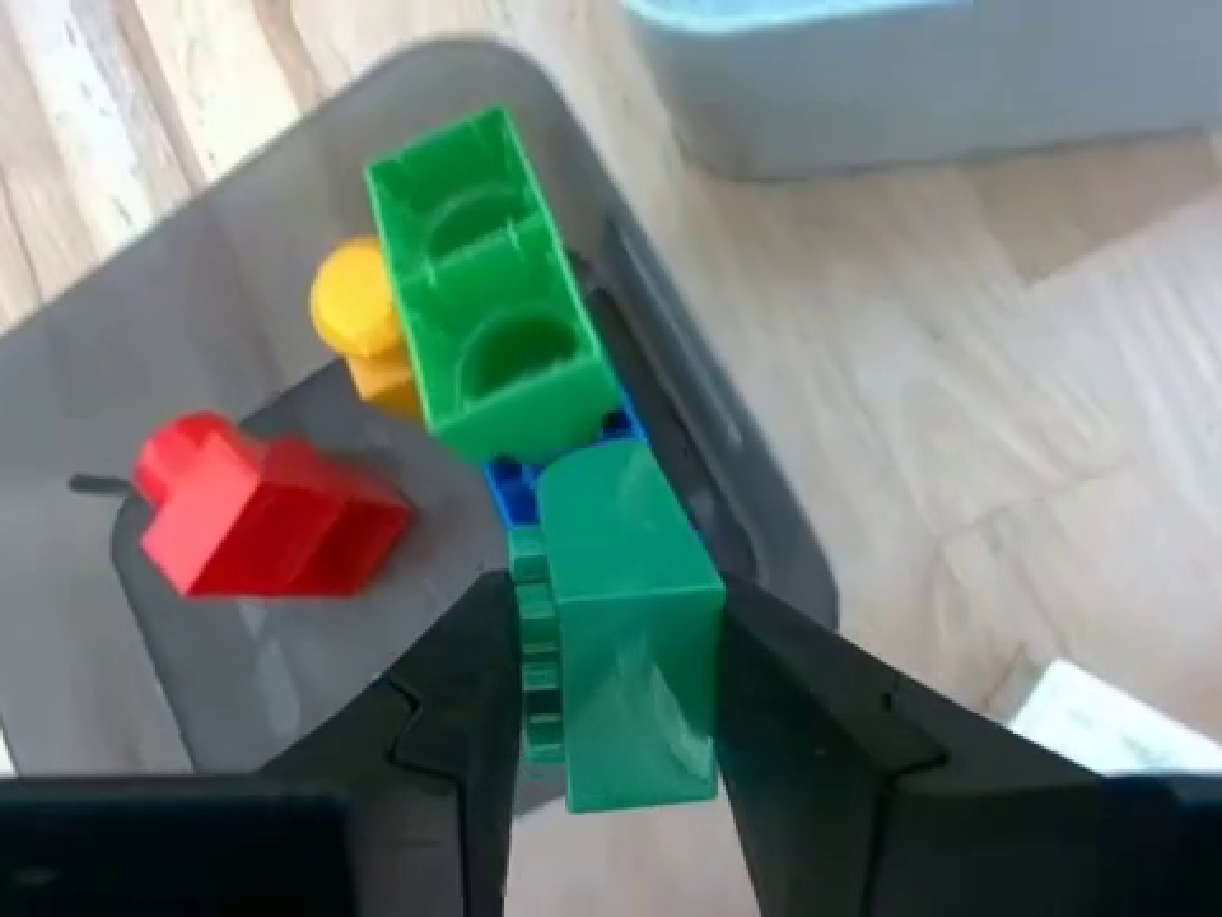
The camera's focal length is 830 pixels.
- What gripper opening do I need for the green brick seen at x=635, y=576?
- 1.8 centimeters.
- How far from the camera would you say the green brick seen at x=635, y=576 is?
(A) 9.5 centimeters
(B) 18.8 centimeters
- A
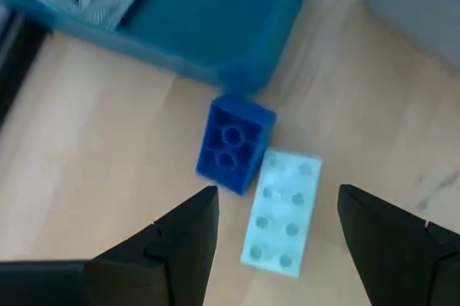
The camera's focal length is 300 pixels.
- What gripper opening do I need for the dark blue brick seen at x=241, y=121?
(A) 3.4 centimeters
(B) 6.8 centimeters
(C) 13.7 centimeters
(D) 1.7 centimeters
- A
- How far from the camera would you say the light blue brick seen at x=274, y=249 is?
(A) 41.5 centimeters
(B) 16.0 centimeters
(C) 25.8 centimeters
- B
